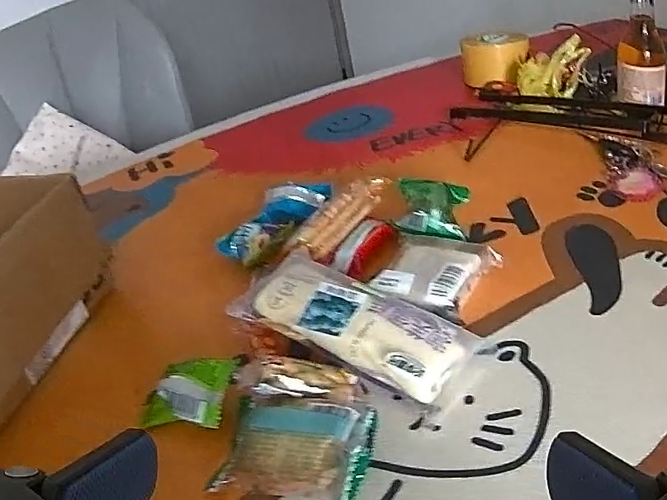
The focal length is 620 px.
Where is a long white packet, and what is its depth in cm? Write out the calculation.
Location: (363, 337)
Edges: (341, 362), (376, 292)
Size in pixels = √((376 − 341)² + (362 − 292)²) = 78 px
Actual size ≈ 4.4 cm
Depth = focal length × actual size ÷ size in pixels = 620 × 4.4 ÷ 78 = 35.0 cm
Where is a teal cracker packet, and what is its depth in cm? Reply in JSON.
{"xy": [297, 453], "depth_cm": 28.7}
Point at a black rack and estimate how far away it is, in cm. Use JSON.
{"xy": [570, 115], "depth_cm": 53.7}
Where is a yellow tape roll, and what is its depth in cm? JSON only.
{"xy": [493, 58], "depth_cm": 63.5}
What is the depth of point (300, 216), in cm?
47.3
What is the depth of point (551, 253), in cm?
40.7
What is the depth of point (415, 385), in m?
0.307
